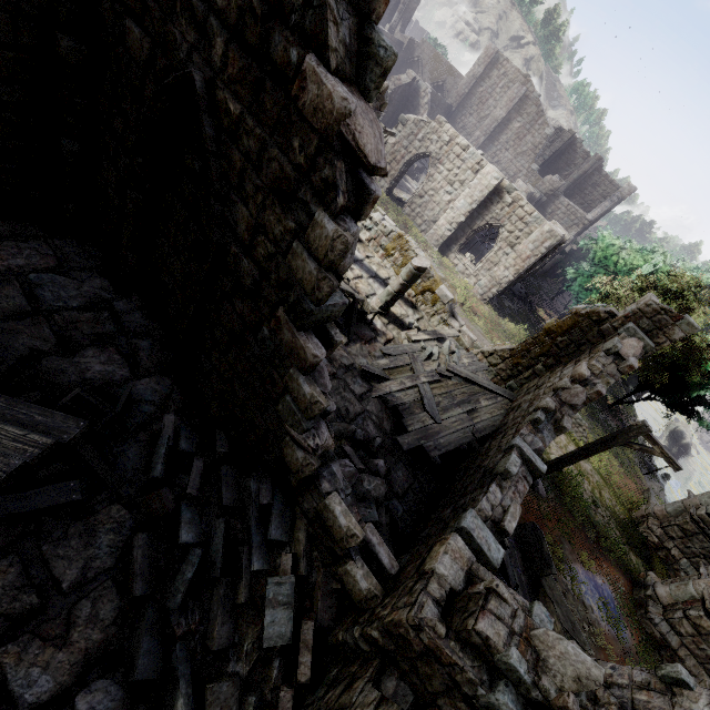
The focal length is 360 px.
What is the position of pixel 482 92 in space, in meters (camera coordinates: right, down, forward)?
(13.52, -27.92, 37.78)

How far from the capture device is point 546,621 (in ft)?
13.9

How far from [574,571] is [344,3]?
603 inches

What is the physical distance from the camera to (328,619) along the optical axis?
4.84m

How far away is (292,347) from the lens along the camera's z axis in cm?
430

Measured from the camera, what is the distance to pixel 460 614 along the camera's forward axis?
394 centimetres

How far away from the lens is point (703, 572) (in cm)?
1250

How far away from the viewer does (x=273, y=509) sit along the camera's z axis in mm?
5062

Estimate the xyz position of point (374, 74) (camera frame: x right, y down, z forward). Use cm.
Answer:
(18, -263, 333)

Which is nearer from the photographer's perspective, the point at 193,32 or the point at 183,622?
the point at 193,32

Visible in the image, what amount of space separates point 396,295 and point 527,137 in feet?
120

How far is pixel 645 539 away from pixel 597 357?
39.2 ft

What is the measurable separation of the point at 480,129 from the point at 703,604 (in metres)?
42.3

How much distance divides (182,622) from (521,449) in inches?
253

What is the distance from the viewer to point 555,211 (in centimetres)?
3716

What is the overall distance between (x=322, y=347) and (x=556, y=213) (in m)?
42.0

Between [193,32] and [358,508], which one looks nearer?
[193,32]

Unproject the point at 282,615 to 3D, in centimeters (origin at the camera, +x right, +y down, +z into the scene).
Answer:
(-91, 327, 446)

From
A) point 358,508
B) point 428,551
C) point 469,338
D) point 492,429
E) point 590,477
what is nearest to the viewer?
point 428,551

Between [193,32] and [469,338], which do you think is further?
[469,338]

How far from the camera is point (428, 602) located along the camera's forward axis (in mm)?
3930

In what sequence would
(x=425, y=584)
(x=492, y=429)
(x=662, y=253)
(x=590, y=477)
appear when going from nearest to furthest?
(x=425, y=584), (x=492, y=429), (x=590, y=477), (x=662, y=253)

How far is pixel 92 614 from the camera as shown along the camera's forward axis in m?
4.06
